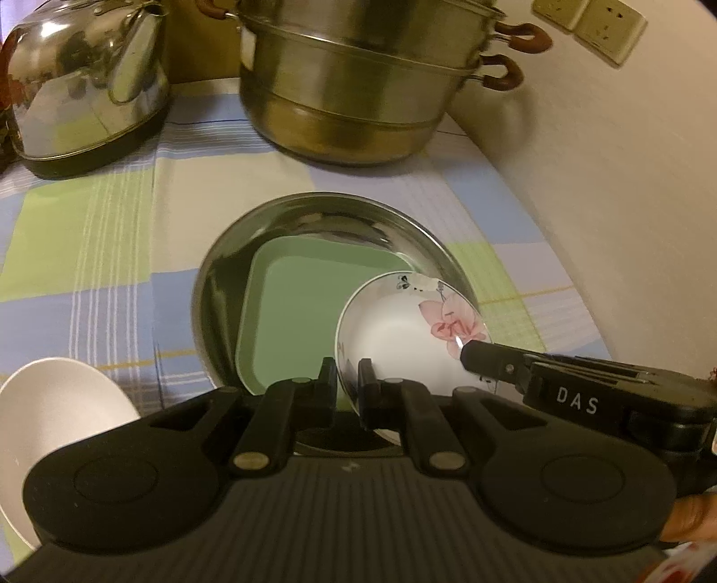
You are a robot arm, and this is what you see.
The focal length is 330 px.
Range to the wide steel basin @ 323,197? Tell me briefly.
Relative to the camera, the wide steel basin @ 323,197 sits at a depth of 28.0 cm.
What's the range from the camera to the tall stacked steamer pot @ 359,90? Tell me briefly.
The depth of the tall stacked steamer pot @ 359,90 is 26.9 cm.
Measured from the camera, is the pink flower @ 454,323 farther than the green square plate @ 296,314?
nope
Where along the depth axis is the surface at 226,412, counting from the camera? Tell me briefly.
Along the camera's viewing axis, the surface at 226,412 is 7.9 cm out.
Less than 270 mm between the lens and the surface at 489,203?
nope
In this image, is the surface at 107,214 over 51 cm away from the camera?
nope
